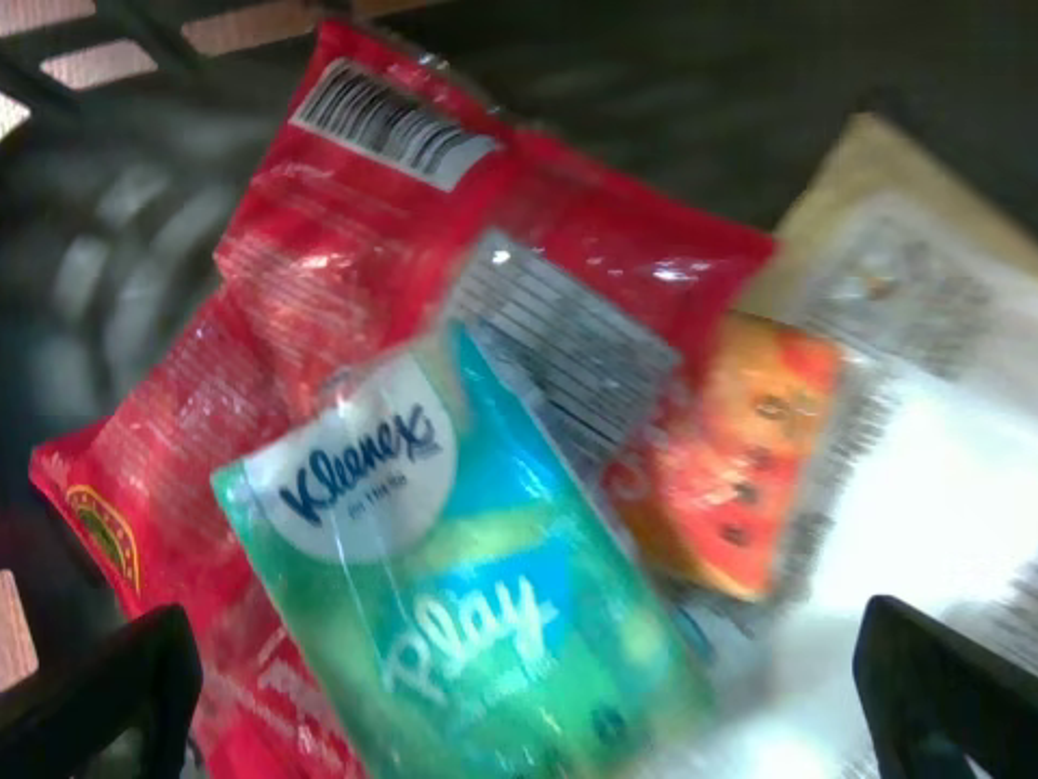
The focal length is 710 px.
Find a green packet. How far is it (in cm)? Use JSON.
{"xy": [474, 615], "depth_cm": 10.8}
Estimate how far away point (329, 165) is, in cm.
14.2
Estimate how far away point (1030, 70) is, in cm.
18.2
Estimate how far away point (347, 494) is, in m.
0.11
